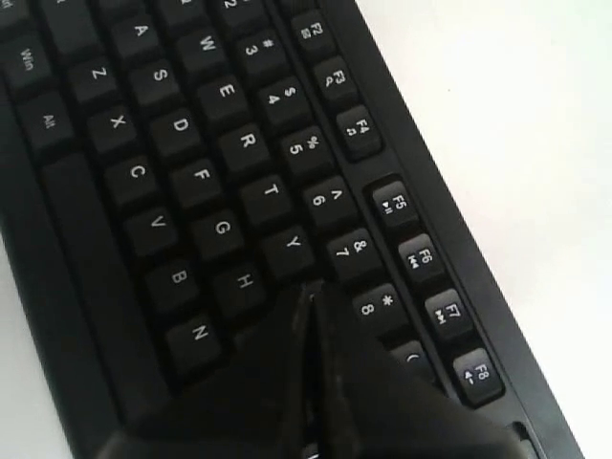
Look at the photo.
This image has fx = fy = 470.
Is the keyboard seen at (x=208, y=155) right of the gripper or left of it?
Left.
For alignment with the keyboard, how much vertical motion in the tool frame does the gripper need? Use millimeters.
Up: 36 millimetres.
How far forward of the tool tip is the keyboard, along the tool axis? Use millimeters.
53 millimetres.
